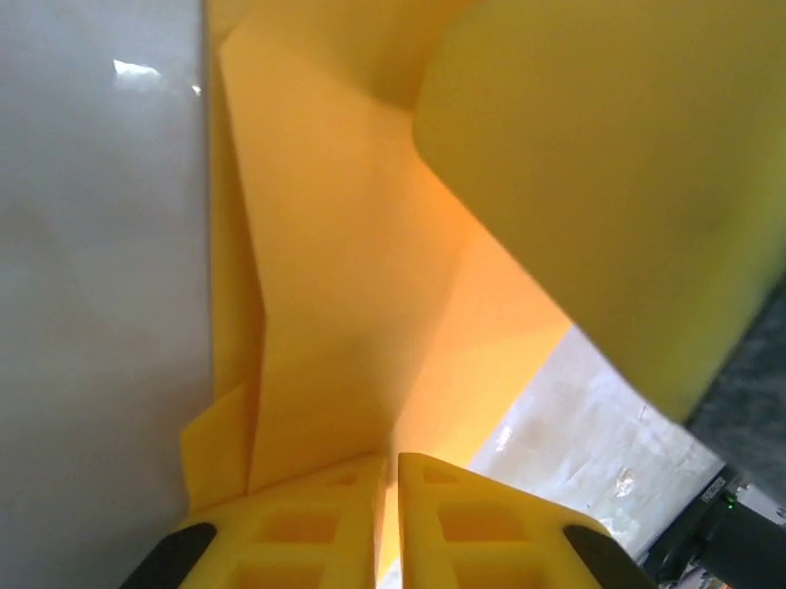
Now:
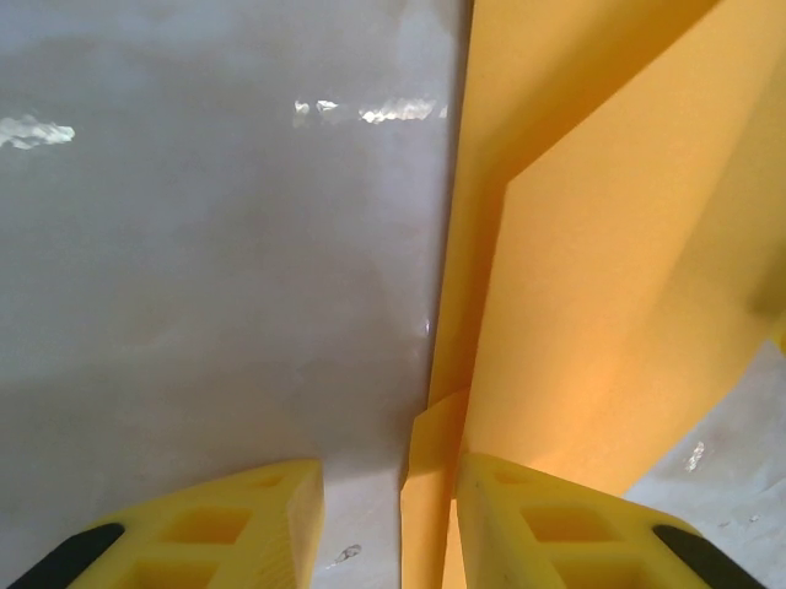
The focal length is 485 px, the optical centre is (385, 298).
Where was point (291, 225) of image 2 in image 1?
out of view
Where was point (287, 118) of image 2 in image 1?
out of view
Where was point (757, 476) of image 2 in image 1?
[562, 466]
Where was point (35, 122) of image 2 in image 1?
out of view
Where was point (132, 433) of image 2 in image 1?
out of view
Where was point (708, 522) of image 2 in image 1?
hidden
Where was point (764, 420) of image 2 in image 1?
[570, 410]
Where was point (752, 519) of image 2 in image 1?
hidden
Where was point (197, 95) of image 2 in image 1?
out of view
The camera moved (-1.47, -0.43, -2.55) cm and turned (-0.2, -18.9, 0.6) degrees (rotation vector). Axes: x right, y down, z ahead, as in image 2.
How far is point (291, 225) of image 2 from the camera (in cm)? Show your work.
Match in image 1: out of view, so can't triangulate
Estimated depth ≈ 7.2 cm
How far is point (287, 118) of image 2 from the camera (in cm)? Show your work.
Match in image 1: out of view, so can't triangulate
Estimated depth ≈ 6.6 cm
